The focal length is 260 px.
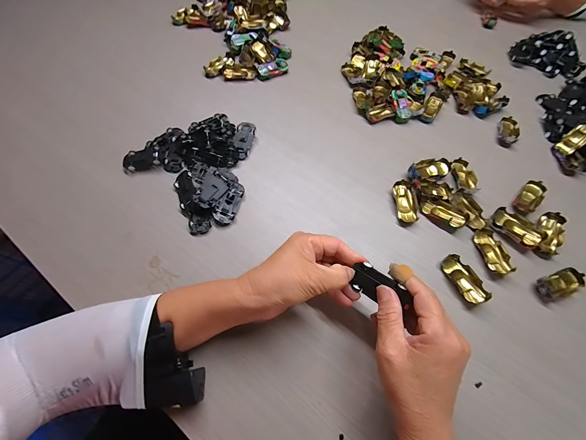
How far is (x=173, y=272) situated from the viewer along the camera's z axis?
0.329 meters

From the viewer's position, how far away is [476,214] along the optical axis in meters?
0.374

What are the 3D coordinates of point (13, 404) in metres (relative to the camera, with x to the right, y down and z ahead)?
(-0.226, 0.149, 0.209)

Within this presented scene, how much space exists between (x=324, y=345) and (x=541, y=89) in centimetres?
64.3

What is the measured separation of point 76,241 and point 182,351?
0.828 meters

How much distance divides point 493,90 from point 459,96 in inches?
2.44

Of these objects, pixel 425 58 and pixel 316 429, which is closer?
pixel 316 429

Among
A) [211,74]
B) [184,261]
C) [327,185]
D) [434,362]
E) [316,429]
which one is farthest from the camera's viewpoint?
[211,74]

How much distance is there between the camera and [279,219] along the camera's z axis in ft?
1.209

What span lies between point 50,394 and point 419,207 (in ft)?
1.493

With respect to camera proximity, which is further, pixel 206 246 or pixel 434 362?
pixel 206 246

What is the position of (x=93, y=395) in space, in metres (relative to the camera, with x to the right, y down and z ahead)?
(-0.185, 0.163, 0.240)

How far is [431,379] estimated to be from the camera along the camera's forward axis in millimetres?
200

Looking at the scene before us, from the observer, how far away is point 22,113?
584 millimetres

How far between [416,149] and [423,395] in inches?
14.81

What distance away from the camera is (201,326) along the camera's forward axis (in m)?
0.244

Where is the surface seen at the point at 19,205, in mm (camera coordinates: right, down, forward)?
(-761, -42, 720)

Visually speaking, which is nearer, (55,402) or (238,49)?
(55,402)

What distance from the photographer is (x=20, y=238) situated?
791 millimetres

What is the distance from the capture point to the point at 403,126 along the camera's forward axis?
0.464m

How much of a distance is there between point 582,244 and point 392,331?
37.4 cm

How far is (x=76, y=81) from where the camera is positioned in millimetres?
603

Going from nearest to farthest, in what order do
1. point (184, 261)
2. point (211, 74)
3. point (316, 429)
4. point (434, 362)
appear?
point (434, 362) < point (316, 429) < point (184, 261) < point (211, 74)
